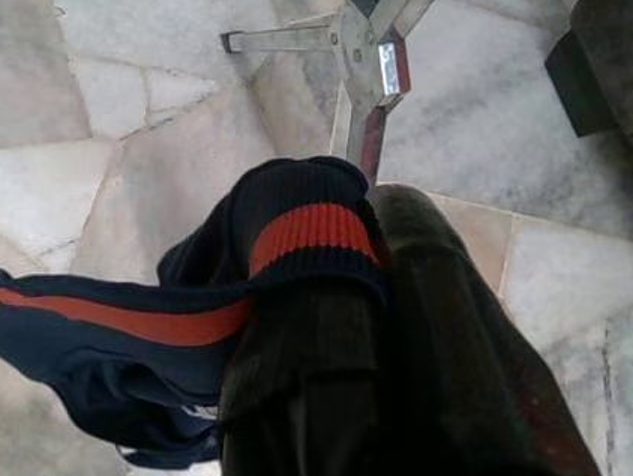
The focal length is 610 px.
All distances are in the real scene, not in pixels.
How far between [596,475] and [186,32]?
0.752 metres

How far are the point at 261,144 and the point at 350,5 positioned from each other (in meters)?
0.319

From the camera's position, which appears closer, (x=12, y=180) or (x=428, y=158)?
(x=12, y=180)

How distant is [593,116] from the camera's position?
0.831m

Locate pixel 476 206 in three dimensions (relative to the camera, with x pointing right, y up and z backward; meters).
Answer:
(0.202, 0.040, -0.801)

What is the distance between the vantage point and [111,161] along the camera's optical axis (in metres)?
0.682

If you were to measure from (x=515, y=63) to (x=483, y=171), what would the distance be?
0.172m

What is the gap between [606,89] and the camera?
2.560ft

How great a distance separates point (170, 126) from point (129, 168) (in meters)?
0.071

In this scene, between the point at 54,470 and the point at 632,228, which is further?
the point at 632,228

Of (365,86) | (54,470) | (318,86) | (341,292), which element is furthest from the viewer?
(318,86)

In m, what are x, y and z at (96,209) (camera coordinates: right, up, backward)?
(-0.247, 0.032, -0.666)

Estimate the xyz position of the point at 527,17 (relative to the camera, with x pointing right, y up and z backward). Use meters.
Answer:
(0.294, 0.310, -0.892)

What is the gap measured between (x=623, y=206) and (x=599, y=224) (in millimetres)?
49

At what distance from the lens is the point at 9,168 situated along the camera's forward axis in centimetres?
65.1

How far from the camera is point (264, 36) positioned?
0.680 meters

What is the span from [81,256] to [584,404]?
0.633 metres

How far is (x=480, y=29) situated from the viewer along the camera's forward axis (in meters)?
0.865

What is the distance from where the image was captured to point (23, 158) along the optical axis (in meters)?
0.657

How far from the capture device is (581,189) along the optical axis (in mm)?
853

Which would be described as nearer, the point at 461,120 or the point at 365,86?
the point at 365,86

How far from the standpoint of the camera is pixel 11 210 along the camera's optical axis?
0.641m

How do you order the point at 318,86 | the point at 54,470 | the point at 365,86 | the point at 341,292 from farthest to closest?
the point at 318,86 → the point at 54,470 → the point at 365,86 → the point at 341,292
